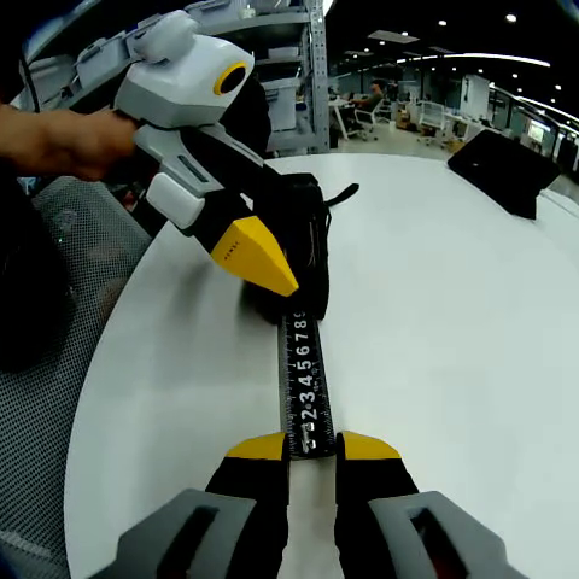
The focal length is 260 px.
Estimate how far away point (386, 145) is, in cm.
292.4
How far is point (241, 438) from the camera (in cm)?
12.9
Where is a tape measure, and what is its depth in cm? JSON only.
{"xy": [306, 421], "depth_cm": 11.4}
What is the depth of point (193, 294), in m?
0.207
